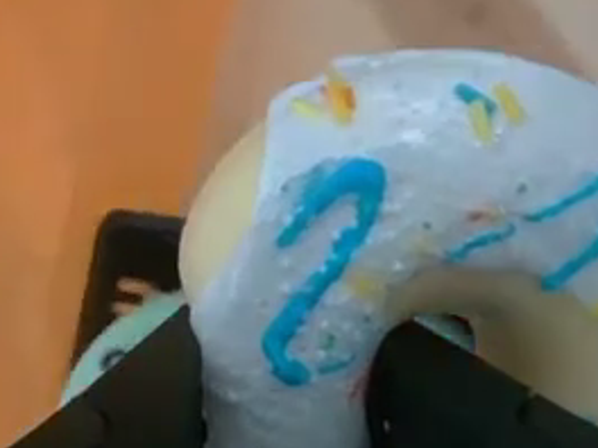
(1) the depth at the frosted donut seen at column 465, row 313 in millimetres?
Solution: 98 mm or so.
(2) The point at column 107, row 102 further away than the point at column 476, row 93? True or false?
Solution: true
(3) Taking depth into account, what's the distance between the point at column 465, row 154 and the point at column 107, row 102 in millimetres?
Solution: Roughly 243 mm.
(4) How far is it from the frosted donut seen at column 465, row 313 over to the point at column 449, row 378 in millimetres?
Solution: Close to 18 mm.
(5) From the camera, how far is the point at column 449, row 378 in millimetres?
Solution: The camera is 81 mm from the point at column 449, row 378.
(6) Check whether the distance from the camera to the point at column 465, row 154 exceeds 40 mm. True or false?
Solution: true
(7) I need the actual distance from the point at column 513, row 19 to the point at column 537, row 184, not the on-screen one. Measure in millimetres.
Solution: About 168 mm apart.
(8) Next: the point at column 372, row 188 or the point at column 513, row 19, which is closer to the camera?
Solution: the point at column 372, row 188
